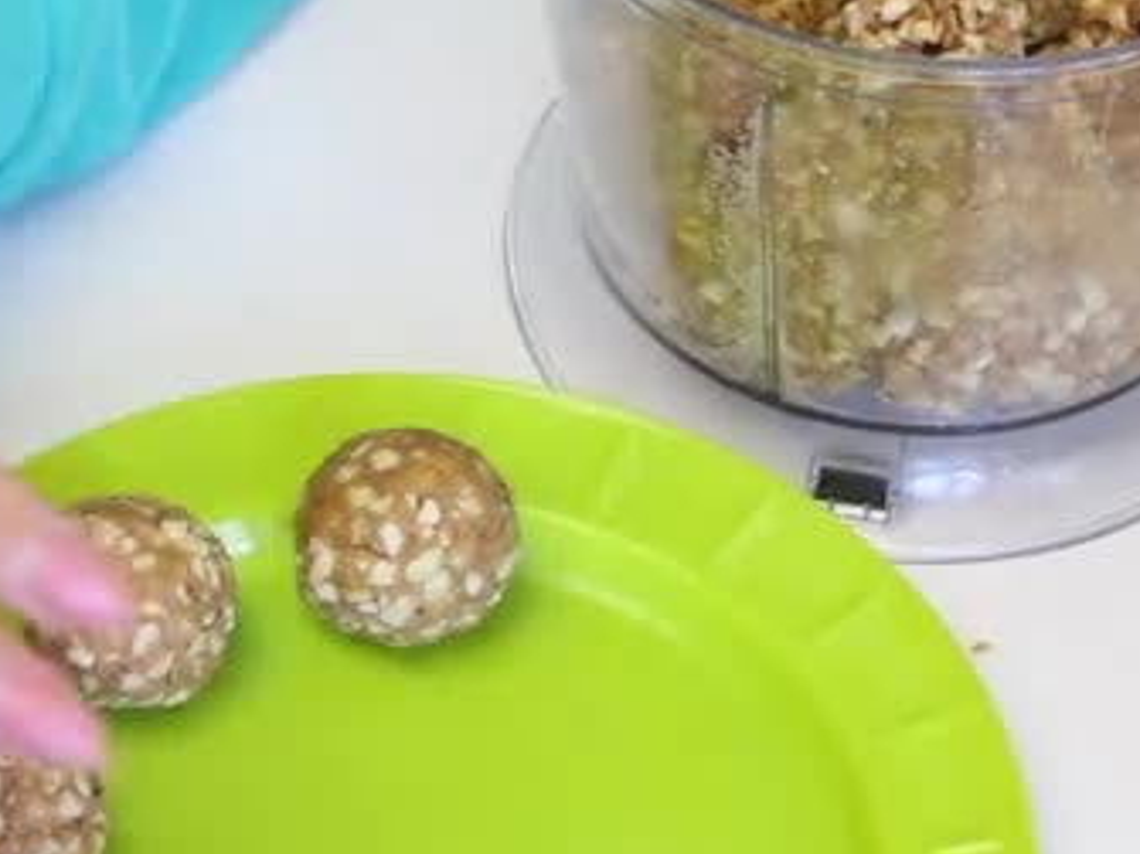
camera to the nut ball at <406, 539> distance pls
62.4 cm
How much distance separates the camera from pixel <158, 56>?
71.7 cm
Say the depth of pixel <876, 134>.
61.9 cm
